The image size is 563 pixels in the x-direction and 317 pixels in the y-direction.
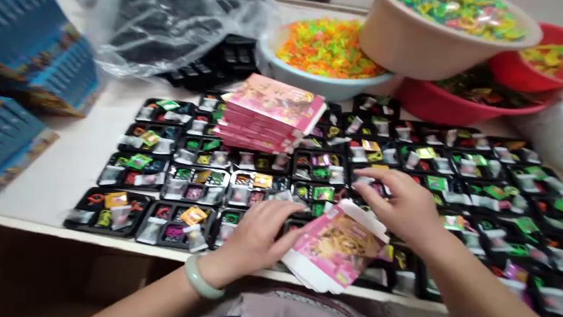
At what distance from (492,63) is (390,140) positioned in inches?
11.96

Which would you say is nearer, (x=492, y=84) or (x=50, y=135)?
(x=50, y=135)

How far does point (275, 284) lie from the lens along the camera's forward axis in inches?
13.57

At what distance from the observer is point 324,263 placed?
0.338m

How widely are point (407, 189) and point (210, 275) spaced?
0.262 meters

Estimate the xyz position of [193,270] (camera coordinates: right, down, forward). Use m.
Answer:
(-0.106, 0.177, 0.244)

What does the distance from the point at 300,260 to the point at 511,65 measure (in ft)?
2.233

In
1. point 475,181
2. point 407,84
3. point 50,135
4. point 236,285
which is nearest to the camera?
point 236,285

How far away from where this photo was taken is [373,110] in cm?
60.3

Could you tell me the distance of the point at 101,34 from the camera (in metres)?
0.453

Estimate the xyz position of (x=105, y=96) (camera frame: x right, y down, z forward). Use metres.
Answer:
(-0.418, -0.194, 0.501)

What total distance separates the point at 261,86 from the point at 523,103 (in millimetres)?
606

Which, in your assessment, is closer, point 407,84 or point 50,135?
point 50,135

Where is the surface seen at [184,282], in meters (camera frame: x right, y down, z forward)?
(-0.119, 0.201, 0.247)

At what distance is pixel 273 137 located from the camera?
391mm

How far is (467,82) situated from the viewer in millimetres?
596

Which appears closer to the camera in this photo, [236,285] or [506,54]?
[236,285]

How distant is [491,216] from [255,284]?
1.629ft

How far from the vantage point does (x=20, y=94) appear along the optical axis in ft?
1.284

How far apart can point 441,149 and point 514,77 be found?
0.239 meters

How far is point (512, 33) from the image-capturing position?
0.477 metres

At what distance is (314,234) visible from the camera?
36.0 cm

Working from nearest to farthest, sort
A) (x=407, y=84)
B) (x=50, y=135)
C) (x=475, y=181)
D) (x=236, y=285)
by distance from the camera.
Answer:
1. (x=236, y=285)
2. (x=50, y=135)
3. (x=475, y=181)
4. (x=407, y=84)
